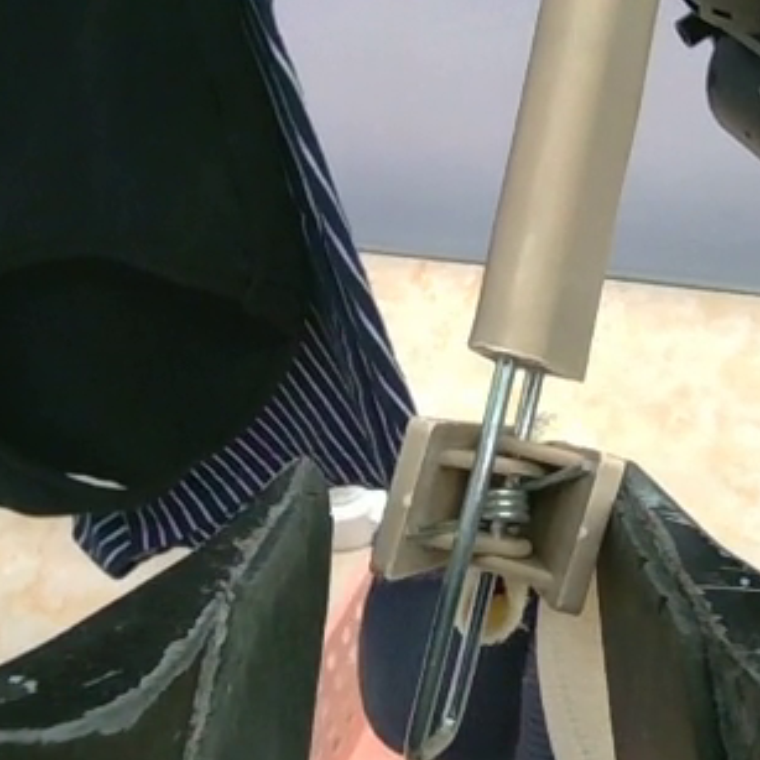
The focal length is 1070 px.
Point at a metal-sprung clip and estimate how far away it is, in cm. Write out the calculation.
Location: (498, 498)
Edge pixels: (377, 538), (584, 598)
Apparent size = √((584 - 377)² + (598 - 538)²) = 216 px
Real size ≈ 2.6 cm
Distance from the camera = focal length · real size / apparent size = 1070 · 2.6 / 216 = 12.9 cm
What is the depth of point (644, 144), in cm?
82.9
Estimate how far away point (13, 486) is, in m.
0.362
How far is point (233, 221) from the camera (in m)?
0.287
